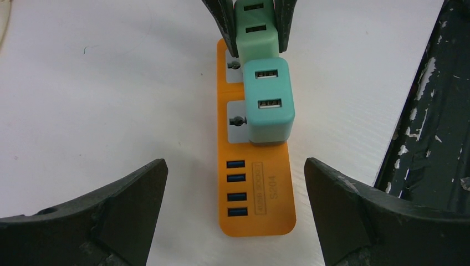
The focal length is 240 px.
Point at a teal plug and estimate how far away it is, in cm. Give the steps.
Location: (266, 77)
Edge pixels: (245, 102), (292, 99)
Apparent size = sqrt((292 - 245)^2 + (102 - 99)^2) = 47 px
Actual size: about 2.5 cm
Distance = focal length * actual size / apparent size = 240 * 2.5 / 47 = 12.8 cm
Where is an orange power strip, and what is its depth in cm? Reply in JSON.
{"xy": [256, 208], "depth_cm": 15.1}
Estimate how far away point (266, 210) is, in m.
0.150
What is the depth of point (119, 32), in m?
0.261
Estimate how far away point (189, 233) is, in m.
0.178
